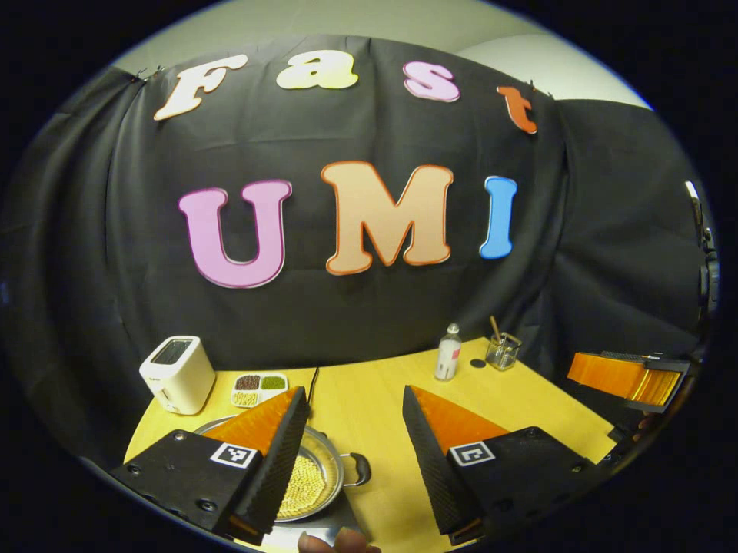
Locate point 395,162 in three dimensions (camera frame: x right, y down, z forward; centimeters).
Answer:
(6.8, -31.3, 53.5)

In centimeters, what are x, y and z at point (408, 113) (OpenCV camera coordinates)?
(11.0, -47.7, 49.6)

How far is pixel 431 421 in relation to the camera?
96 millimetres

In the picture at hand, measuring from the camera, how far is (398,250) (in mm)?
606

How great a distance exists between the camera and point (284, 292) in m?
0.61

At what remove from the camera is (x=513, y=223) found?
2.158ft

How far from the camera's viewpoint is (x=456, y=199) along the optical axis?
594mm

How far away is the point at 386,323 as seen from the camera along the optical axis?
2.254 feet

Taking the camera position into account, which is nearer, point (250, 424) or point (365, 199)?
point (250, 424)

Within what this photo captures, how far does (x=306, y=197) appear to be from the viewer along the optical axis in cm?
53.1

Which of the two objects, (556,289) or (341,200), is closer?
(341,200)

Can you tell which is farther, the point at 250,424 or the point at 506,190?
the point at 506,190

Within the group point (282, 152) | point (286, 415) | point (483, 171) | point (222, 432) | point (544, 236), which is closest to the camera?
point (222, 432)

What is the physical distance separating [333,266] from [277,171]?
29.8 cm

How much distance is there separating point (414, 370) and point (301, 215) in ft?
1.88

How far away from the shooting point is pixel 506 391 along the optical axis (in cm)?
54.0

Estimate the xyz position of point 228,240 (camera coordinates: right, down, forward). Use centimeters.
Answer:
(-35.1, -10.6, 53.9)

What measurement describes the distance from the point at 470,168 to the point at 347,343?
26.09 inches

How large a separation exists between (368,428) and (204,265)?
0.62 meters

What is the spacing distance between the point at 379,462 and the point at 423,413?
41.8 cm

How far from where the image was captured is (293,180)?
0.51 meters

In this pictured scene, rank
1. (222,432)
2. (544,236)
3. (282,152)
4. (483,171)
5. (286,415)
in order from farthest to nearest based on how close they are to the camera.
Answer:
(544,236) → (483,171) → (282,152) → (286,415) → (222,432)

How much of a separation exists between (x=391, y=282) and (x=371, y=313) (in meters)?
0.12
